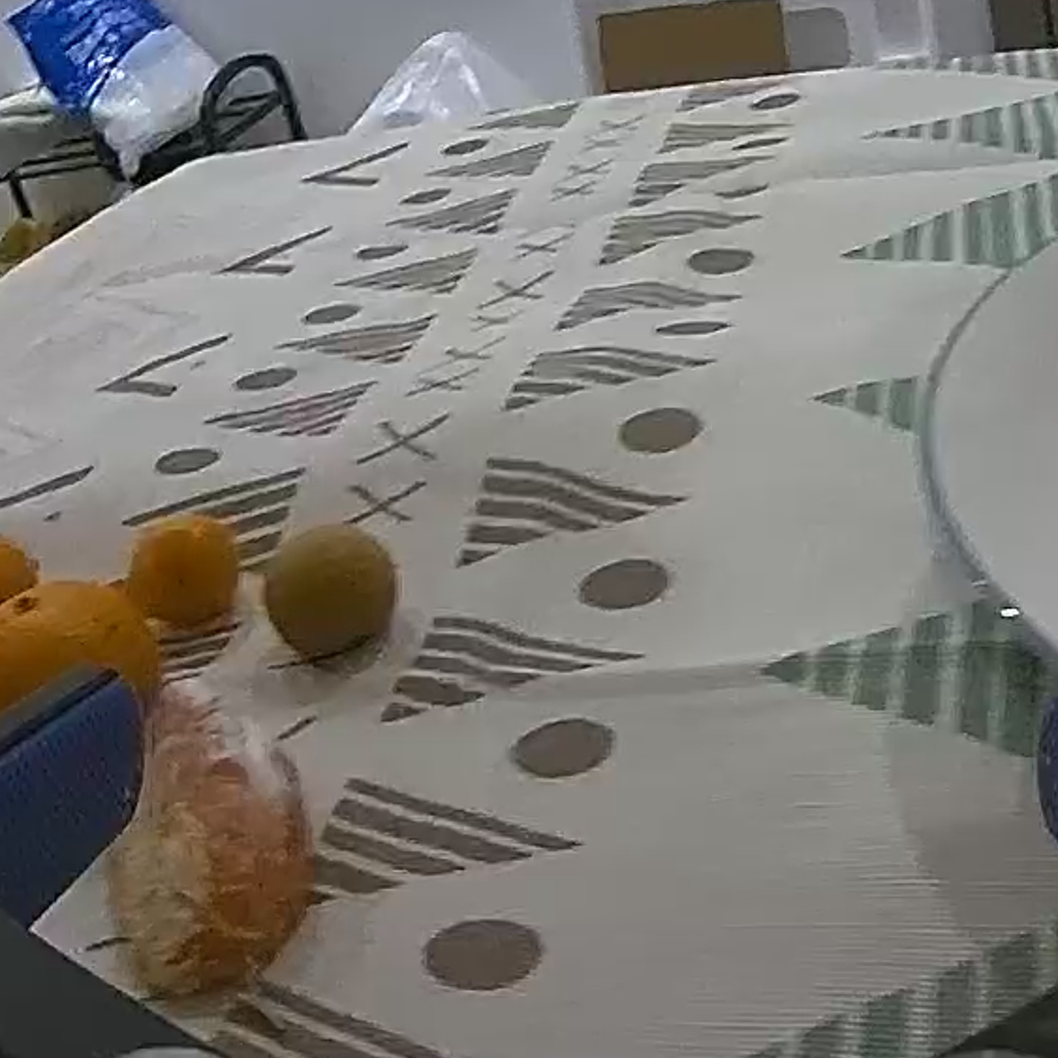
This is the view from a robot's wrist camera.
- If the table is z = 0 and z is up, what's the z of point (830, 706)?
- Its height is 0.0 cm.
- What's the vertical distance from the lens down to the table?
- It's 16.7 cm up.
